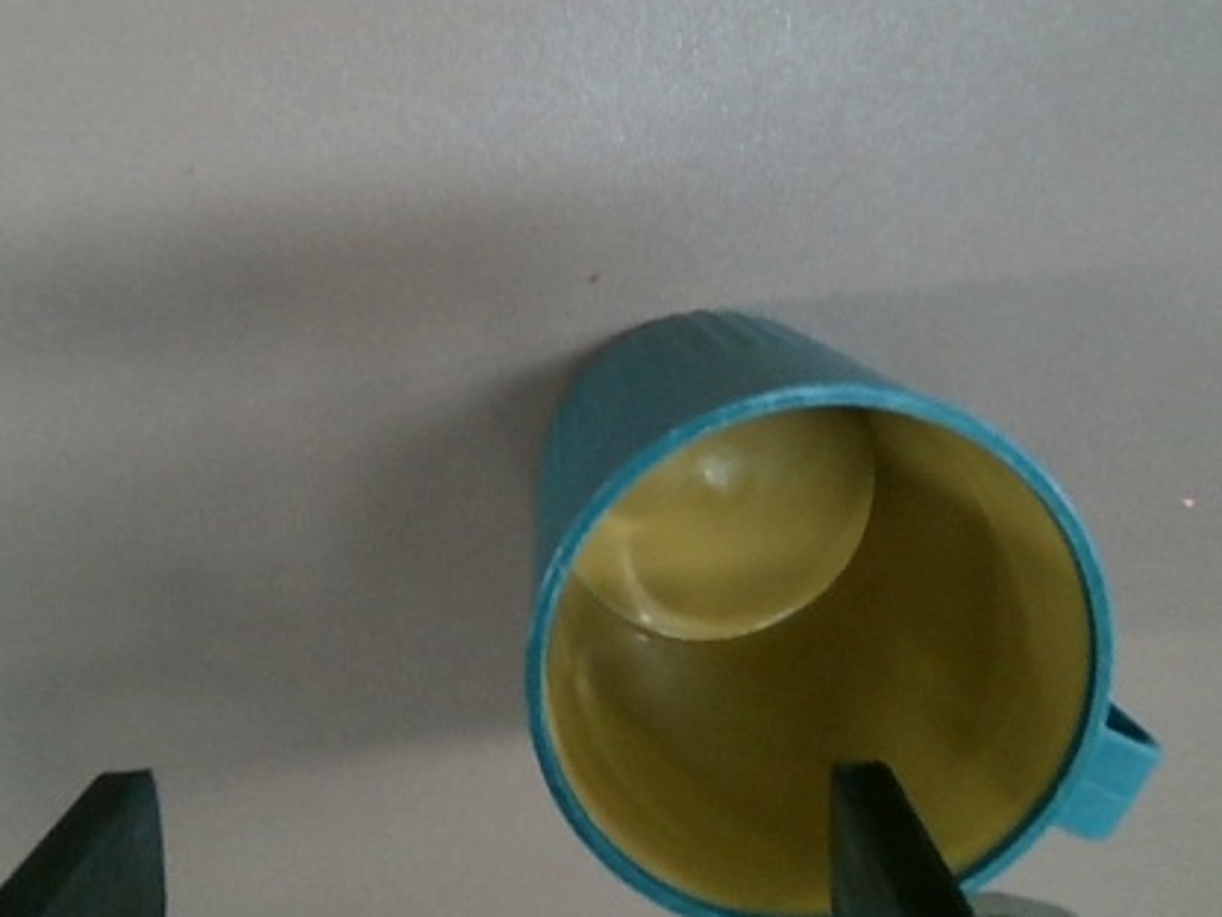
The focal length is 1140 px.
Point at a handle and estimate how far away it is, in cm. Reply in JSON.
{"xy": [1123, 756], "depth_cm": 17.0}
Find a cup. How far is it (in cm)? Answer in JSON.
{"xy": [809, 571], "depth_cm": 25.1}
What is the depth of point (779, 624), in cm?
25.2
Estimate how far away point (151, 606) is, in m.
0.252
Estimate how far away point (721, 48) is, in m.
0.232
